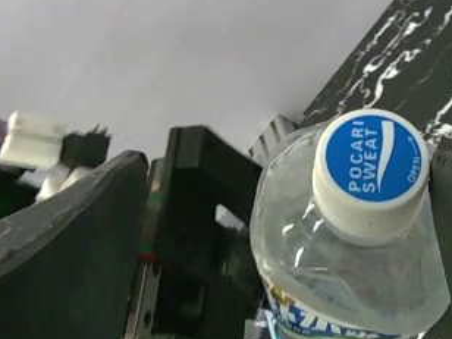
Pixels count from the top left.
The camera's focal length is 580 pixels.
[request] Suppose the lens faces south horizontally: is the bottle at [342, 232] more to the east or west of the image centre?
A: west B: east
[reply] A: west
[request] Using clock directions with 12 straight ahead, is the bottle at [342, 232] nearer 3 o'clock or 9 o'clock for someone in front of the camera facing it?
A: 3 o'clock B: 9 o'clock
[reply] B: 9 o'clock
